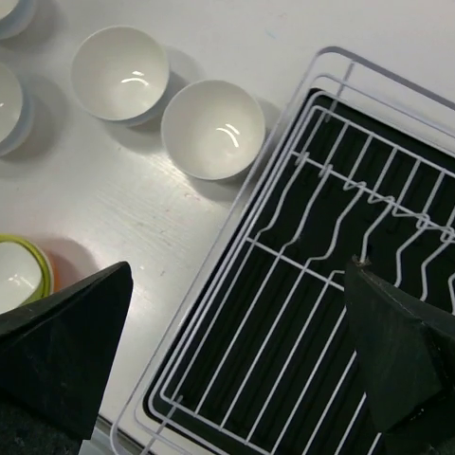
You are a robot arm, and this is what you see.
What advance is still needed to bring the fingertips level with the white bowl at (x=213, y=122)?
0.308m
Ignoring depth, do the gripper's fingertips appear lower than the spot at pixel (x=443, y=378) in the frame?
No
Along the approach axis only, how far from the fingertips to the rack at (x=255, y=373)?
0.051m
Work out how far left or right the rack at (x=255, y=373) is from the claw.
Right: 0.011m
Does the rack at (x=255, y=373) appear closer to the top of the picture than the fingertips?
No
